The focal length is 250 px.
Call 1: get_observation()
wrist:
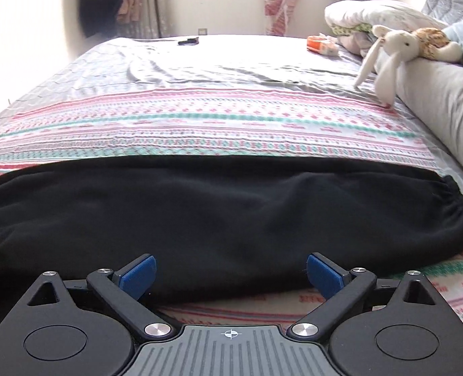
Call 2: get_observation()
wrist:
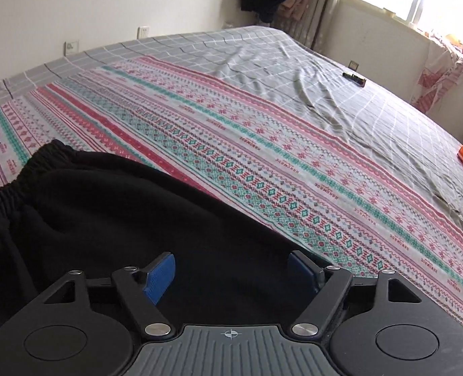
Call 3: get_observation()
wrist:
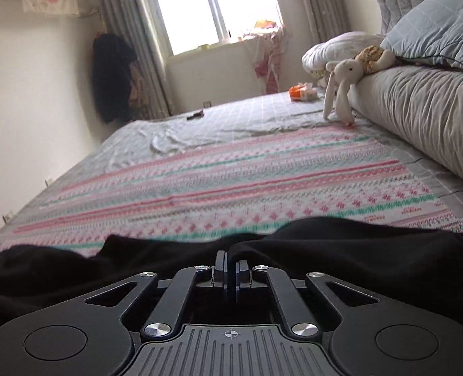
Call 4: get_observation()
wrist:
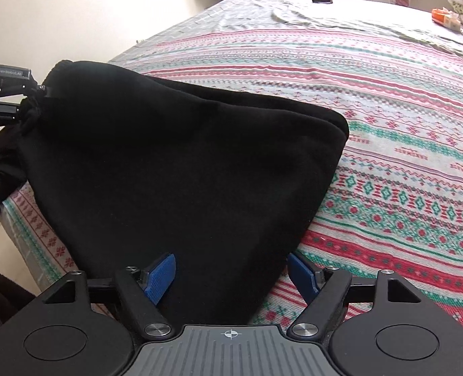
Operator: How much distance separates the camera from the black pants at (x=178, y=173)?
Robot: ~21.8cm
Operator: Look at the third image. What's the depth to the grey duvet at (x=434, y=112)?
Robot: ~33.4cm
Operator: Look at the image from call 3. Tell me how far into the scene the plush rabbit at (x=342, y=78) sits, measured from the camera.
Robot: ~68.3cm
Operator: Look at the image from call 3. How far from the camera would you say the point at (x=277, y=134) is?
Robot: ~76.9cm
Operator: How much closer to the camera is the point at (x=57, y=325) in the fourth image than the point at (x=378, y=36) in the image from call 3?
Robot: 77.6cm
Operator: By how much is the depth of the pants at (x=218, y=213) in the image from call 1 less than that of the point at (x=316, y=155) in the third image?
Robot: 30.5cm
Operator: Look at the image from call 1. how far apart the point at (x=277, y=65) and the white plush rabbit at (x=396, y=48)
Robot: ~38.2cm
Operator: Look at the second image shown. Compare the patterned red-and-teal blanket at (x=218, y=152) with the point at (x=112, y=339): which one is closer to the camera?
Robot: the point at (x=112, y=339)
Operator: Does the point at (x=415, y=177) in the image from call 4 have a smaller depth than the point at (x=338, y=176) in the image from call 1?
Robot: yes
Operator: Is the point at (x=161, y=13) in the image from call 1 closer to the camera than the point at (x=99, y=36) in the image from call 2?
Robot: no
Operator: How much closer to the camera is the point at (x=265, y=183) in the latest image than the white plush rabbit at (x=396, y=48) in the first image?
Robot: 26.1cm
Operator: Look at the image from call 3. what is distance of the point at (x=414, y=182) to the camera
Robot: ~36.7cm
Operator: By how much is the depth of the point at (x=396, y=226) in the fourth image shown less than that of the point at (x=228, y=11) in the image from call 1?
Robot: 171.2cm
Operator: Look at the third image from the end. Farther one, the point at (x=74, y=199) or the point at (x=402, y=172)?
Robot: the point at (x=402, y=172)
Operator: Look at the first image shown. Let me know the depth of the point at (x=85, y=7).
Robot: ~150.9cm
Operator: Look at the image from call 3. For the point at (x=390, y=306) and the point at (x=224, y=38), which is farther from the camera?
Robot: the point at (x=224, y=38)
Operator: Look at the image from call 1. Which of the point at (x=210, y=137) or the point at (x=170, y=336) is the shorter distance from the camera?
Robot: the point at (x=170, y=336)
